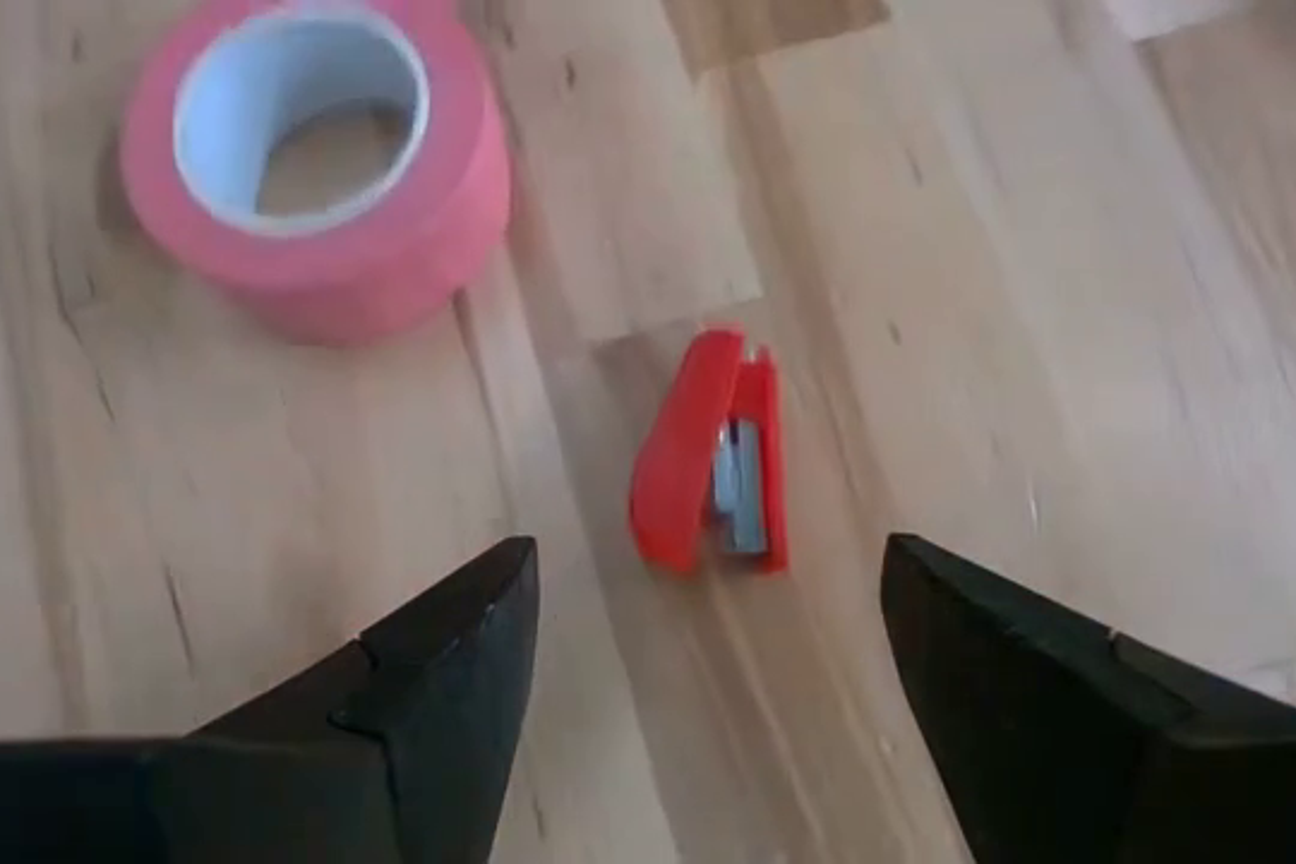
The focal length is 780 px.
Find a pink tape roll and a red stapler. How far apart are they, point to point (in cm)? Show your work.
Pink tape roll: at (342, 272), depth ≈ 12.7 cm
Red stapler: at (711, 457), depth ≈ 12.9 cm
Difference in the image plane ≈ 6.8 cm
Depth difference = 12.9 - 12.7 = 0.2 cm
Straight-line distance = sqrt(difference in the image plane^2 + depth difference^2) = sqrt(6.8^2 + 0.2^2) = 6.8 cm
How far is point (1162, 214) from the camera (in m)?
0.154
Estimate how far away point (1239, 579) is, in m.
0.138
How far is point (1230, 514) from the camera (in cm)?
14.1
